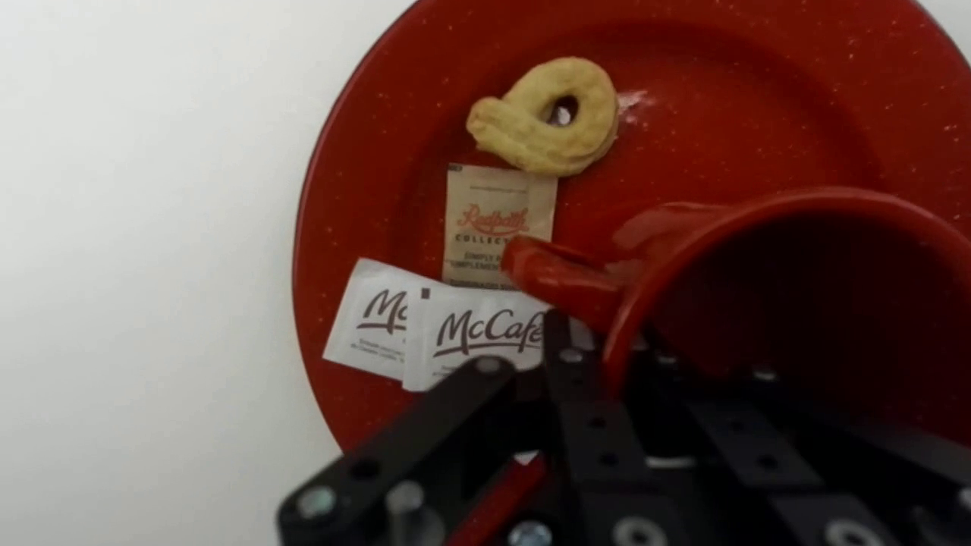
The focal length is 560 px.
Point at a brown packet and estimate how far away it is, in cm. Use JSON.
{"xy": [496, 215], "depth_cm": 22.0}
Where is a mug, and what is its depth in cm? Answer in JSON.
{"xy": [805, 318], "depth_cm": 18.3}
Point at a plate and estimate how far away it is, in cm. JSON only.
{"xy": [743, 107], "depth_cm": 21.1}
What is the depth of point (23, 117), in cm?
22.5
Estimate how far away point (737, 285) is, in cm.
19.9
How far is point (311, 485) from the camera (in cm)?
8.8
